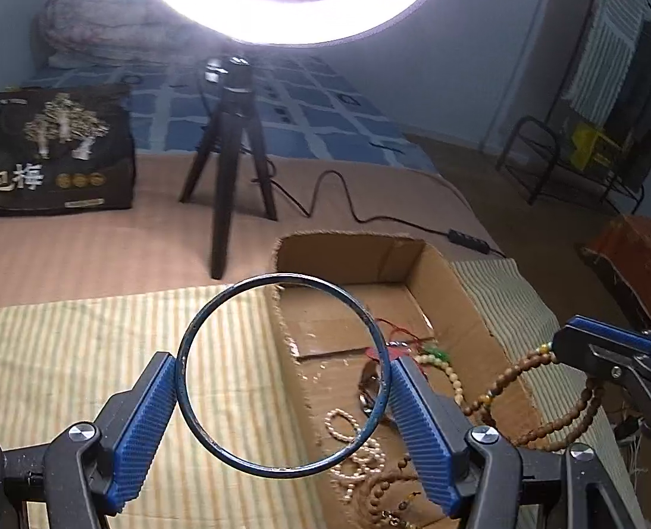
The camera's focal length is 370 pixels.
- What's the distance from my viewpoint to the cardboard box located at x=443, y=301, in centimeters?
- Its depth is about 34.6 cm.
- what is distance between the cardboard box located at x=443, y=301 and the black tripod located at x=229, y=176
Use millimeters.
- approx 234 mm
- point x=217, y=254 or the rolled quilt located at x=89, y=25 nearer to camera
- Pretty sure it's point x=217, y=254.
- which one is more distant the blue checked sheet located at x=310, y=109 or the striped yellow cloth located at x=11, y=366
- The blue checked sheet, it's more distant.
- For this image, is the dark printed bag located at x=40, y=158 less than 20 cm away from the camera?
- no
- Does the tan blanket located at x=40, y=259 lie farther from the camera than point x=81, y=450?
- yes
